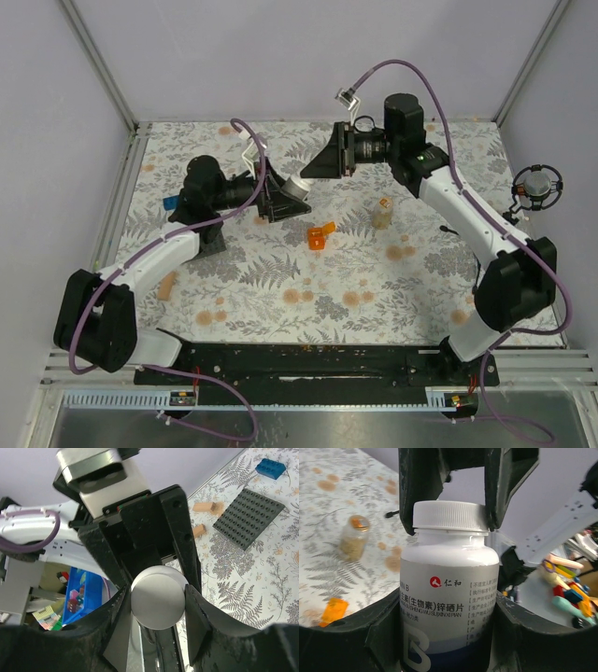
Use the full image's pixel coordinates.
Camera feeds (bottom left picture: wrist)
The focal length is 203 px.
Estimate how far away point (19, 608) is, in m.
1.840
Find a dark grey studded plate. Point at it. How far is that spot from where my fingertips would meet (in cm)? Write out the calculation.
Where the fingertips would meet: pixel (158, 587), depth ≈ 14.9 cm
Dark grey studded plate: pixel (249, 517), depth ≈ 48.4 cm
Forward = object depth − fingertip depth = 48.4 − 14.9 = 33.5 cm
Right of the fingertips ≈ 21.7 cm
Down from the fingertips ≈ -12.6 cm
Total distance = √(forward² + right² + down²) = √(33.5² + 21.7² + (-12.6)²) = 41.9 cm
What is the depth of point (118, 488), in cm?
17.9
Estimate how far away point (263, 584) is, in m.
0.415
